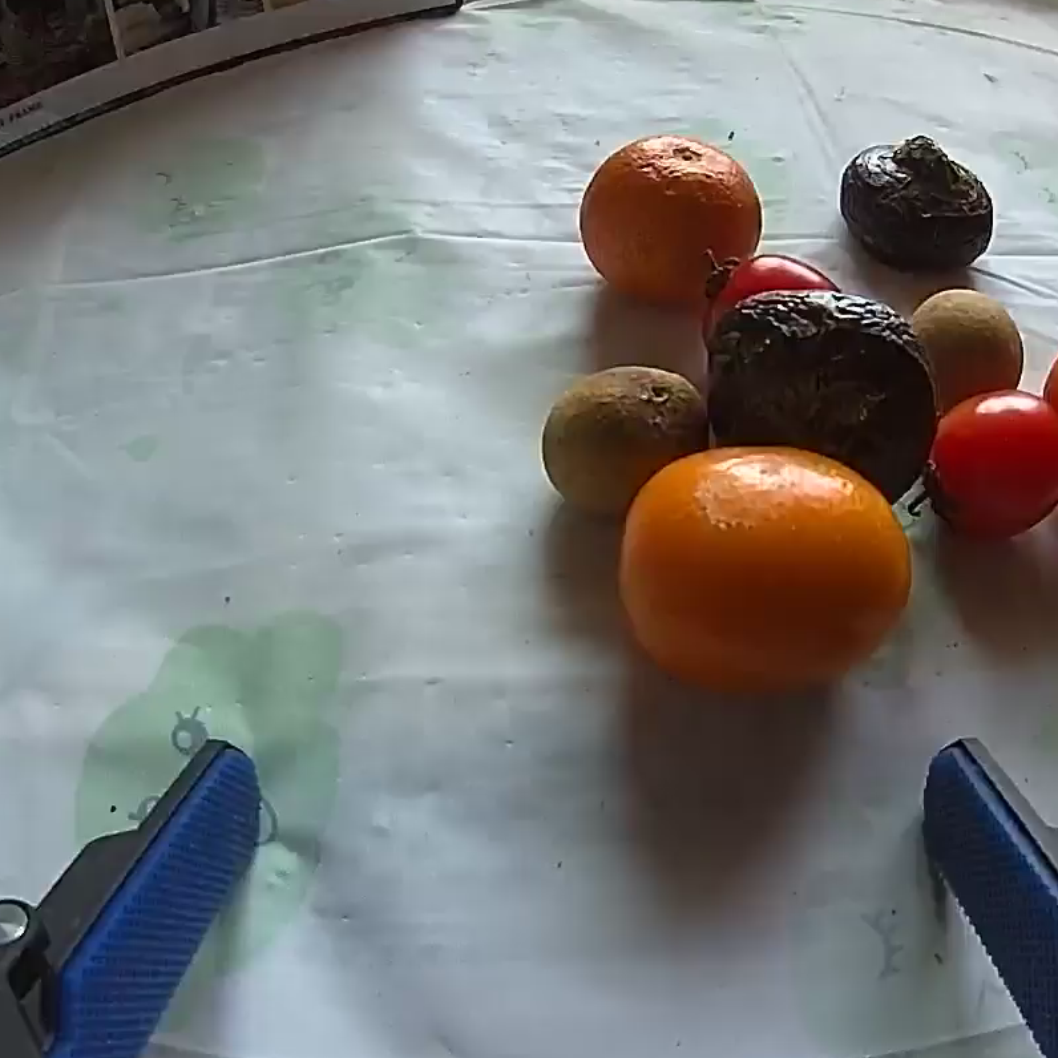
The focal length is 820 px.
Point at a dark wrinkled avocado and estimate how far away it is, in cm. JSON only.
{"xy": [827, 372], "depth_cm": 11.6}
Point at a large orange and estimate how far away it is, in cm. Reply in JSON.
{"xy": [767, 565], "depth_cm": 10.0}
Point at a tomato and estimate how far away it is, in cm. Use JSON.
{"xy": [1004, 463], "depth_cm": 12.4}
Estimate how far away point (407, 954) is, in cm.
9.8
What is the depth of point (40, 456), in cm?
15.1
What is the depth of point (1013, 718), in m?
0.12
